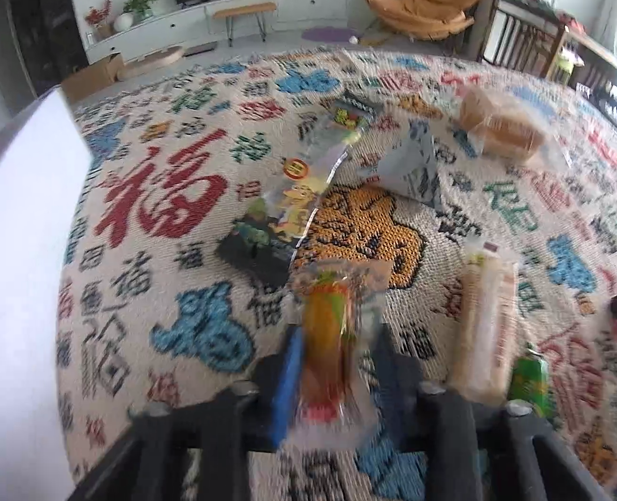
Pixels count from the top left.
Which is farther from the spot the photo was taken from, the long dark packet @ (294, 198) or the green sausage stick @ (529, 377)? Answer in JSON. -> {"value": "long dark packet"}
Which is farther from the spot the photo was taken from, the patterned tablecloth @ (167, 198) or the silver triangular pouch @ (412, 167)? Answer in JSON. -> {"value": "patterned tablecloth"}
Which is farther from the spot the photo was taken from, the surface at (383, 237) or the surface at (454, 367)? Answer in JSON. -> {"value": "surface at (383, 237)"}
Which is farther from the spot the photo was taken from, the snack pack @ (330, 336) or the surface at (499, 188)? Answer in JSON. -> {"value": "surface at (499, 188)"}
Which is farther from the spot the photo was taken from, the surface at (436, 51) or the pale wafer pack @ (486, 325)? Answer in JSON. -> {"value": "surface at (436, 51)"}
